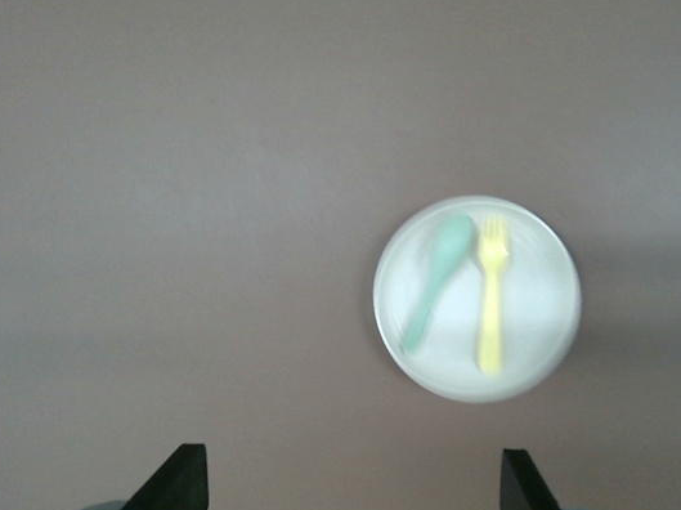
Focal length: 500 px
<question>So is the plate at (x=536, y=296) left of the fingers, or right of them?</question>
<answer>Should be right.</answer>
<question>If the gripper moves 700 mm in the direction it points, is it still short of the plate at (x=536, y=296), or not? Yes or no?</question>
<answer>No.</answer>
